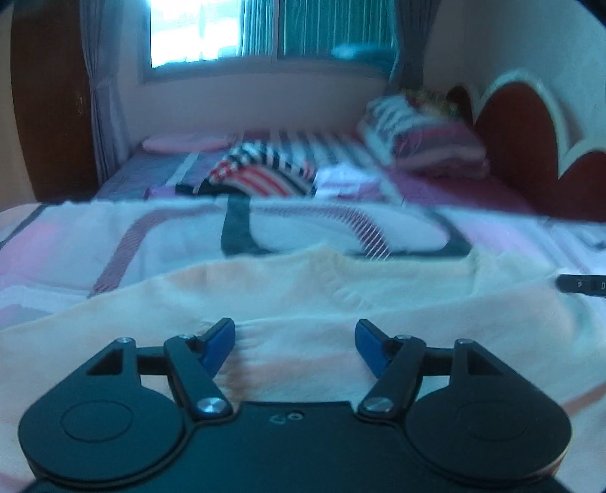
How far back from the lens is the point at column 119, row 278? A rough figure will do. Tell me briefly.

About 20 centimetres from the camera.

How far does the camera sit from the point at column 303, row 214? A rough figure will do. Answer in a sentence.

It's about 28 centimetres away.

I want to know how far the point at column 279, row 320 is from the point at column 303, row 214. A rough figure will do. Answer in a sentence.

I get 14 centimetres.

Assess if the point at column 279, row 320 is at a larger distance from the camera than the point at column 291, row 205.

no

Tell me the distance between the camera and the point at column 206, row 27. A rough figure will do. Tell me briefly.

Depth: 129 centimetres.

